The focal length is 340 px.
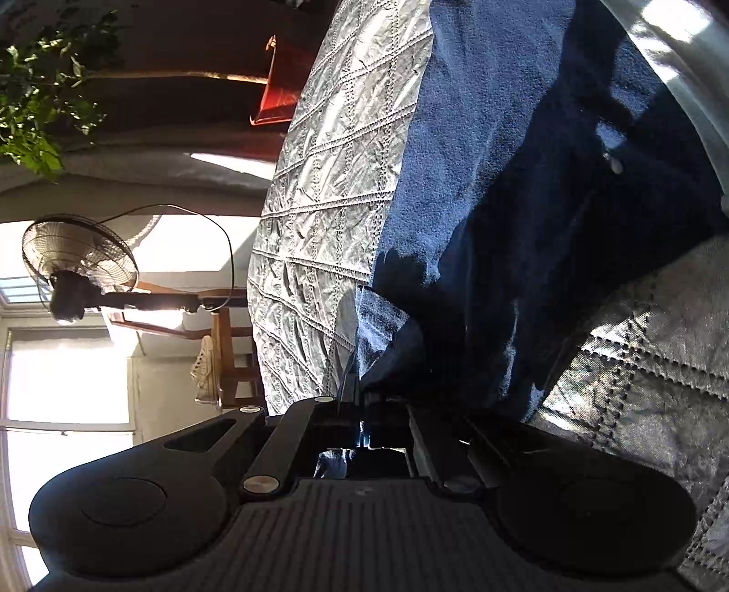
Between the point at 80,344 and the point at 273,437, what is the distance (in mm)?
2596

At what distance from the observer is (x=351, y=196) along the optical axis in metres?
0.229

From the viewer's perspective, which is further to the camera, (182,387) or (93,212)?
(182,387)

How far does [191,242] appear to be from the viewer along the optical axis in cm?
97.7

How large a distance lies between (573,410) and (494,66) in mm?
136

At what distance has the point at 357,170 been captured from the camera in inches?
8.59

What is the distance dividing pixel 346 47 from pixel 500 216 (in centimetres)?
22.3

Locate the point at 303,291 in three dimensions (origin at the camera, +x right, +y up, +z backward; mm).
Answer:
(-56, 13, -313)

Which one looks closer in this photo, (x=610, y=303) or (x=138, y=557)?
(x=138, y=557)

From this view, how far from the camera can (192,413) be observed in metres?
1.973

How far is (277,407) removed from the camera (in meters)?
0.421

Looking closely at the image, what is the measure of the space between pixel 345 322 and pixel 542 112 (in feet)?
0.598

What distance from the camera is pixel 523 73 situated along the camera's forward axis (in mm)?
98

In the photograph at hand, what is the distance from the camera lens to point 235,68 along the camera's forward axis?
0.719 m

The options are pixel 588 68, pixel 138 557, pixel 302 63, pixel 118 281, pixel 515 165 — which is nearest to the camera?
pixel 138 557

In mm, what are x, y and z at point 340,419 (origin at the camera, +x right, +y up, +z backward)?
(-7, -34, -97)

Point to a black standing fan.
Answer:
(77, 268)

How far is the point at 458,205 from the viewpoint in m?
0.137
